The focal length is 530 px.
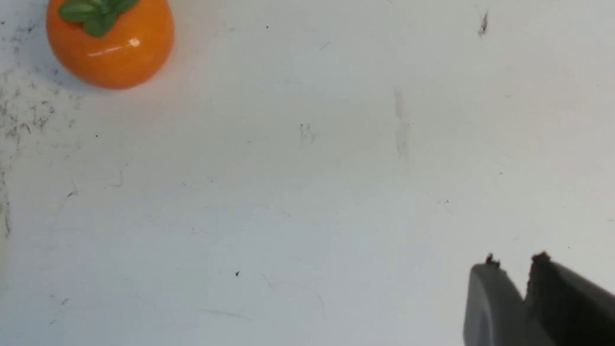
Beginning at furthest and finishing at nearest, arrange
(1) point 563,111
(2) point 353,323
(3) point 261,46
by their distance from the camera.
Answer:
(3) point 261,46 > (1) point 563,111 > (2) point 353,323

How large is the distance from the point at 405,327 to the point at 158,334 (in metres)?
0.15

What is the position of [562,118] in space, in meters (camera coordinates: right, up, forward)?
(0.172, 0.037, 0.364)

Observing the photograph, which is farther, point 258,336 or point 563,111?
point 563,111

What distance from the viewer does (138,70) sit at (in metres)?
0.36

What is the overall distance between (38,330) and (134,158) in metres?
0.12

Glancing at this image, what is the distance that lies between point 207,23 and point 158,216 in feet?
0.51

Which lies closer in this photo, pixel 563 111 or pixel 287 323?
pixel 287 323

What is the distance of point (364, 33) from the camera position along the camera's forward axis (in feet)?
1.31

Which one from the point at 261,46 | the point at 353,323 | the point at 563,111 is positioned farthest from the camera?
the point at 261,46

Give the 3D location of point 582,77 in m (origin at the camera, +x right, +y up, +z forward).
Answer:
(0.191, 0.066, 0.374)

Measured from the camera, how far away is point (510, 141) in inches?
14.19

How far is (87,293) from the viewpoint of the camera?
34.0cm

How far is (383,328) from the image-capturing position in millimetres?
322

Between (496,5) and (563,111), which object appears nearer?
(563,111)

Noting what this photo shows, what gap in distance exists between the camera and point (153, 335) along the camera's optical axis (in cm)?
32.9

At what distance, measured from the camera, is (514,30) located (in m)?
0.39

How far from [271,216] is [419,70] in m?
0.15

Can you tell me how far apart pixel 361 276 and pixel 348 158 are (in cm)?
8.1

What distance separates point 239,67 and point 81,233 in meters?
0.16

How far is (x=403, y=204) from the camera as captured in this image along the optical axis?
34.9cm

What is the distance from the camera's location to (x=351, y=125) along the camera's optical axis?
37.2 centimetres

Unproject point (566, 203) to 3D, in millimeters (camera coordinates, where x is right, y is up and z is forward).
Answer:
(165, -19, 343)
